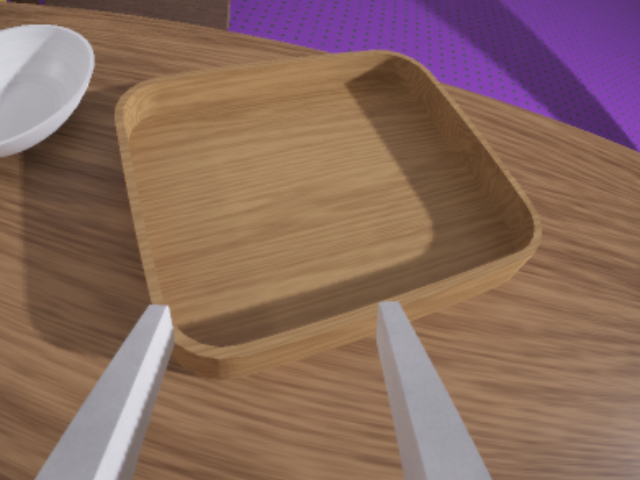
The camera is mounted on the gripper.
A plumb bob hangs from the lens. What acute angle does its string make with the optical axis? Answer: 35°
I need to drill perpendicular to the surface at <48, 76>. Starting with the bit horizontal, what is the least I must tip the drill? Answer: 53°
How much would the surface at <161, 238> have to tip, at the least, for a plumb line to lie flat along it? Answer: 90°
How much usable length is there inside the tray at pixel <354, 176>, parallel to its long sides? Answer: 0.223m
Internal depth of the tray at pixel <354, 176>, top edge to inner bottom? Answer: 0.027m
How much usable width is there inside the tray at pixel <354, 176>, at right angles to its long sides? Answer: 0.187m
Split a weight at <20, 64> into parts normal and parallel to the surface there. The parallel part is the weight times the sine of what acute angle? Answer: 44°
